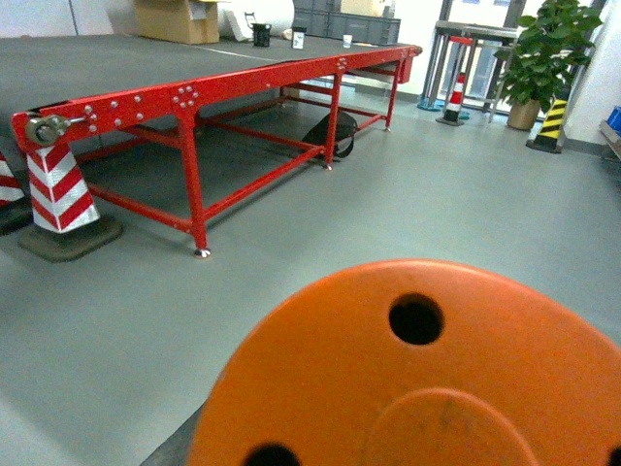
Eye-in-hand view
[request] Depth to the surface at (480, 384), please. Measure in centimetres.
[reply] Around 6.8 centimetres.
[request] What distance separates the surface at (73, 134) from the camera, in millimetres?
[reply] Close to 1119 millimetres.
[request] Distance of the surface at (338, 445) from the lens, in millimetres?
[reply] That's 64 millimetres.
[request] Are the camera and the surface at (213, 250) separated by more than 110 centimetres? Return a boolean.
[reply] True
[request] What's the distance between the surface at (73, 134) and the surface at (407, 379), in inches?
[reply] Roughly 52.0 inches.
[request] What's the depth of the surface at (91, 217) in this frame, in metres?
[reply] Approximately 1.881 metres.
